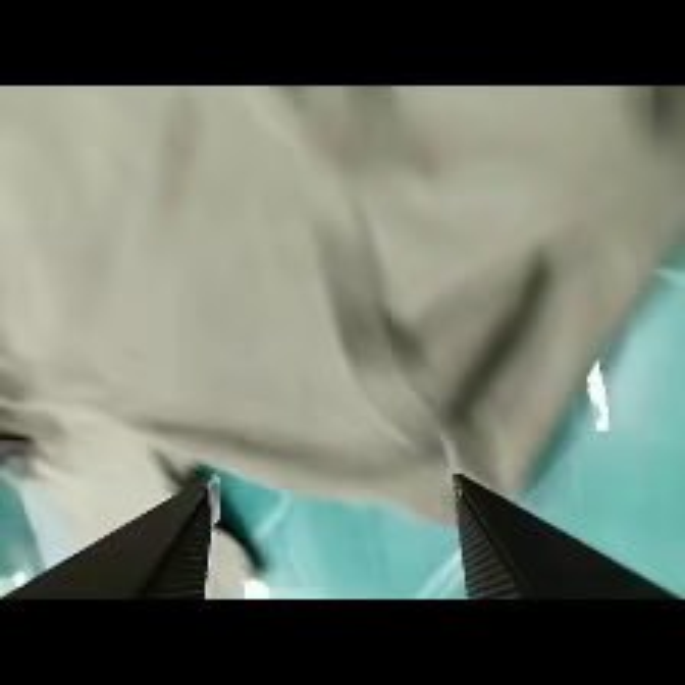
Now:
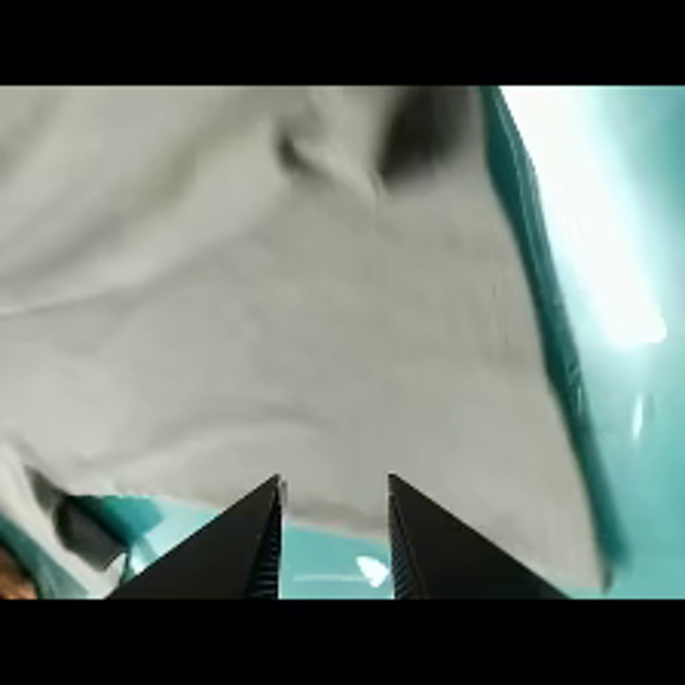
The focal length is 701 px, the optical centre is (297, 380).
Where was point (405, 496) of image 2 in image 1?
on the gripper
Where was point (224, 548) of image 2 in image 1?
on the gripper
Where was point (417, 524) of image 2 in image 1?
on the gripper
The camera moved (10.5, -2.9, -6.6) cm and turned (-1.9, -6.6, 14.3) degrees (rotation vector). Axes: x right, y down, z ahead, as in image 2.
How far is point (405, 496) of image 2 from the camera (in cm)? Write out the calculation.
In image 1: it moves with the camera, so can't triangulate
Estimated depth ≈ 17.8 cm
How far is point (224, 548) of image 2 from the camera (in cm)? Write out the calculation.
In image 1: it moves with the camera, so can't triangulate
Estimated depth ≈ 14.8 cm
